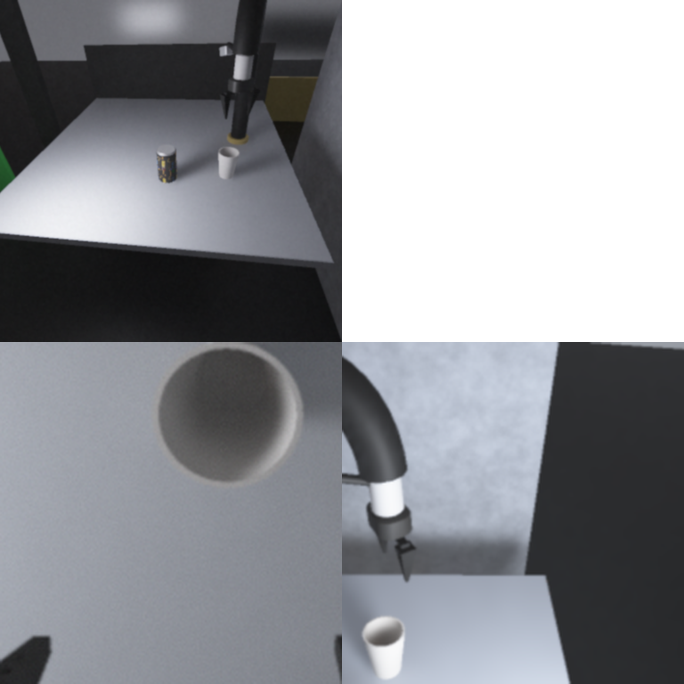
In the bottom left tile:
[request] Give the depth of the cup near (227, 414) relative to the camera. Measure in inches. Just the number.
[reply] 15.0
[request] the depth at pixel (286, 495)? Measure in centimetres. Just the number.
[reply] 40.4
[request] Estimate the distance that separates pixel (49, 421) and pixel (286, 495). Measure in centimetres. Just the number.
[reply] 15.4
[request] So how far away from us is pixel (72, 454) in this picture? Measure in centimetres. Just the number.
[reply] 40.9
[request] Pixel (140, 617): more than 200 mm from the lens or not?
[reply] Yep
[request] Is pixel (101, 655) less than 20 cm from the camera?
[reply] Nope
